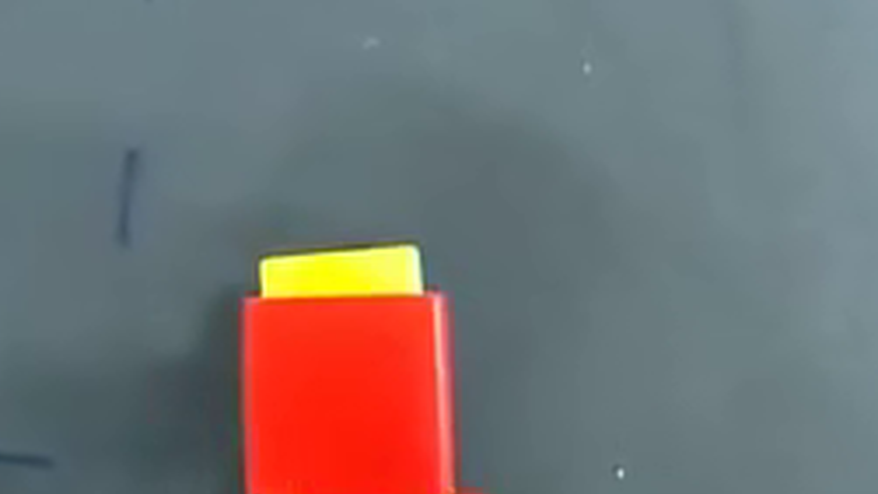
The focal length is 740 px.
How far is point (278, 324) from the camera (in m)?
0.105
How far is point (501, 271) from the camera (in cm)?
22.9
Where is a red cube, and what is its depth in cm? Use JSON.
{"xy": [344, 376], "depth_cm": 10.4}
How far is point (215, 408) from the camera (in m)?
0.217
